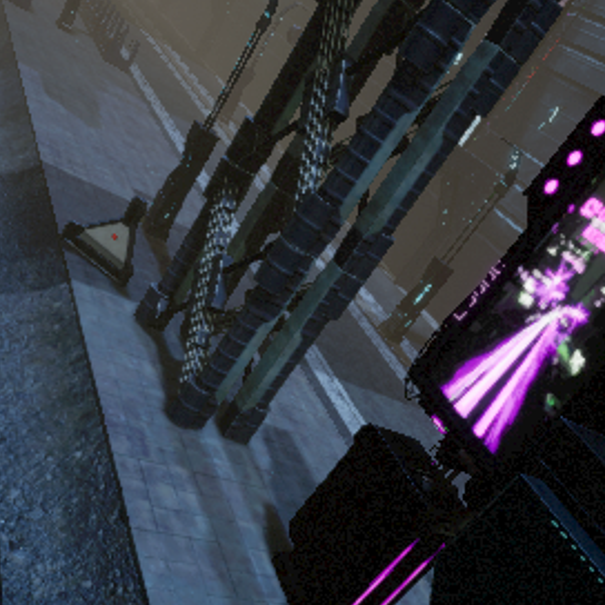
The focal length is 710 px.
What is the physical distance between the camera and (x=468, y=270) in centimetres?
2569

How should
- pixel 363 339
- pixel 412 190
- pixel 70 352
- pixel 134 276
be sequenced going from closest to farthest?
pixel 412 190
pixel 70 352
pixel 134 276
pixel 363 339

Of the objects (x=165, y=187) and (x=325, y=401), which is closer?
(x=325, y=401)

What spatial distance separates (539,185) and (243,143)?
480 centimetres

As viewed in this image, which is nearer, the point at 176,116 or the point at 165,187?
the point at 165,187

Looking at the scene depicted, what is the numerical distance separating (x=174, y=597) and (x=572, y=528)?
403 cm

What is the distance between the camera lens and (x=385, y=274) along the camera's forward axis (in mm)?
27433

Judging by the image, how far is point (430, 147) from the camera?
355 inches

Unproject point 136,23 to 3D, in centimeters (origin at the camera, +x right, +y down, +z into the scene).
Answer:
(-1003, -1609, 4539)

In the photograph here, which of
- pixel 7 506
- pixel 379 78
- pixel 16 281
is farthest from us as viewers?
pixel 379 78

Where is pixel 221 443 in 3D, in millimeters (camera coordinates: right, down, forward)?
(-1206, 2099, 10206)

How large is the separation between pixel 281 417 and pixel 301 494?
2057 mm

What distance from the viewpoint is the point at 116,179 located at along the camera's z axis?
1789cm

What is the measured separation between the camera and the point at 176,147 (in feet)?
80.3

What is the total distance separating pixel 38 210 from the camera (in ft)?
46.8

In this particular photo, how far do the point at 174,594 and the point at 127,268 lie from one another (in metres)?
6.99

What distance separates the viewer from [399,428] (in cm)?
1499

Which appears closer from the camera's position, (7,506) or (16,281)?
(7,506)

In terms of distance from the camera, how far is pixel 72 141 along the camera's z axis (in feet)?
60.1

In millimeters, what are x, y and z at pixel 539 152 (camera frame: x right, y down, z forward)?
(7656, -4648, 25227)

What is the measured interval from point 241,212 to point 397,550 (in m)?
16.4

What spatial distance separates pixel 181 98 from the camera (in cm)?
3277

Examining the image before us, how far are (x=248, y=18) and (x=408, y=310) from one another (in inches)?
1287
